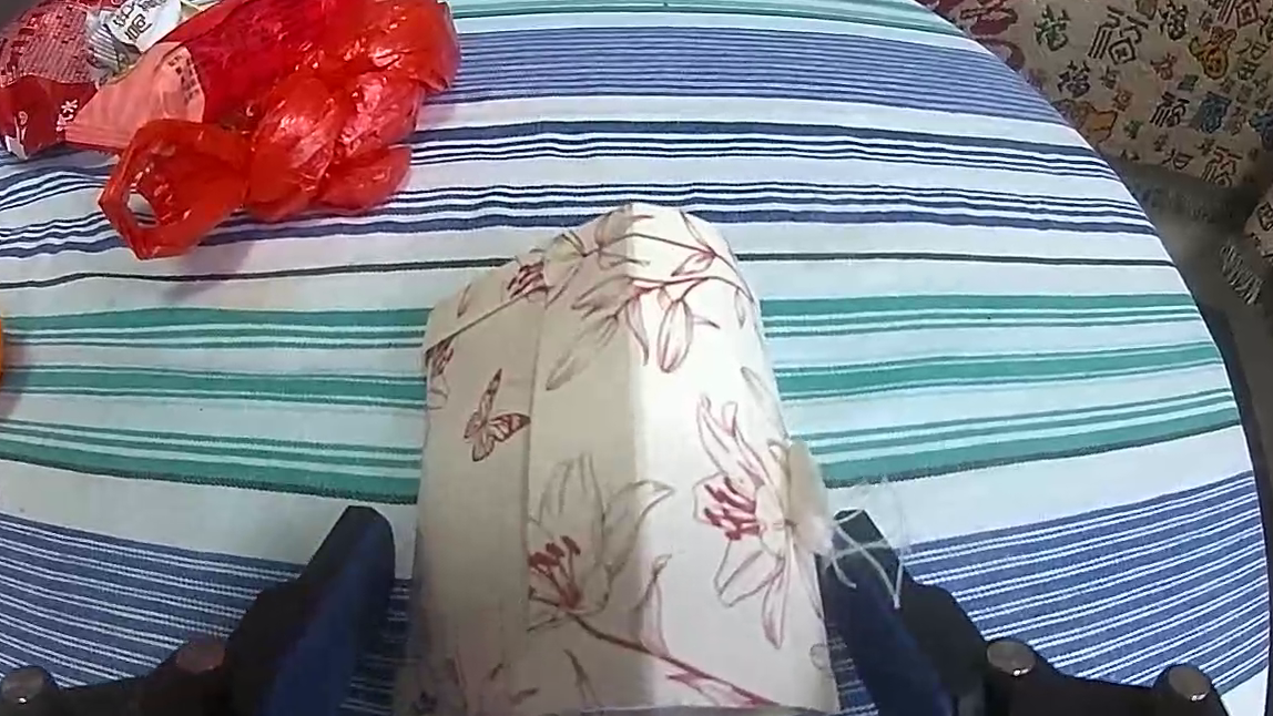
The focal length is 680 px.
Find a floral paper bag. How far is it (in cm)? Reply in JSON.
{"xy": [625, 487], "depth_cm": 10.0}
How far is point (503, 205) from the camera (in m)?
0.197
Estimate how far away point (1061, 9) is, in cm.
49.4
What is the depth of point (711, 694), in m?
0.083
